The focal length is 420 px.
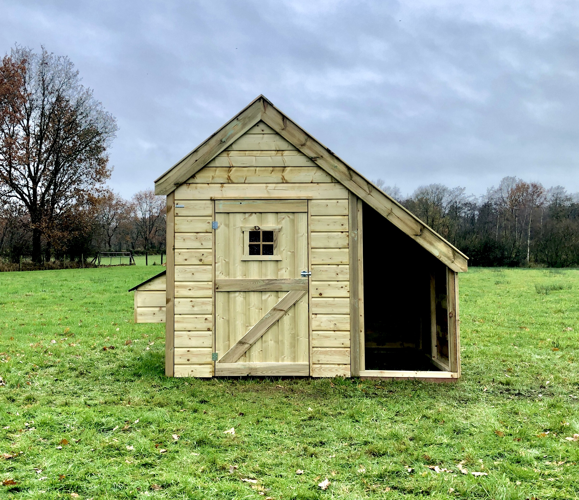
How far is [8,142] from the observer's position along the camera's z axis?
26.3 m

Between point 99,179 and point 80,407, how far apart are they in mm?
29581

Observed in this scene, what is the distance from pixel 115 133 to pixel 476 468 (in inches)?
1340

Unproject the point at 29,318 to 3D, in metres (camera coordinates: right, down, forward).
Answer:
(-6.49, 1.72, 10.40)

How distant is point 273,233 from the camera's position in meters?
6.21

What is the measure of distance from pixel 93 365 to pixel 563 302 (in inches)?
527

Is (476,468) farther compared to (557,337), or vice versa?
(557,337)

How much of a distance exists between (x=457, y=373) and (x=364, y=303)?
128 inches

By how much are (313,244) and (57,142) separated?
95.5 feet

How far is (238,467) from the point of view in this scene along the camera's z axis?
3.62m

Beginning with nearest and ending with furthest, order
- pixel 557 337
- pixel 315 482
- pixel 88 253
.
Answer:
pixel 315 482, pixel 557 337, pixel 88 253

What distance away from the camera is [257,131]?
6309 millimetres

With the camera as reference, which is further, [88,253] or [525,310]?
[88,253]

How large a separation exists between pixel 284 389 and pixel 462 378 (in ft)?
9.13

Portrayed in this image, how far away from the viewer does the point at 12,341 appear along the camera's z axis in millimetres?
8102

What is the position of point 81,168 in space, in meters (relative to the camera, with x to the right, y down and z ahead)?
(-15.29, -5.96, 30.48)

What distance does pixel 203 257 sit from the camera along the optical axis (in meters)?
6.21

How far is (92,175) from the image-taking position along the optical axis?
30.8 m

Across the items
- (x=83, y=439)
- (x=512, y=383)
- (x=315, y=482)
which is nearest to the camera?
(x=315, y=482)

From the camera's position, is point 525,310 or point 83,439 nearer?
point 83,439

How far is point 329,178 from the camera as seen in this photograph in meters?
6.29

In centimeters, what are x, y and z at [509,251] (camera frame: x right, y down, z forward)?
(1672, 8, 3155)

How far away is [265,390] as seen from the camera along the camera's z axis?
5711mm
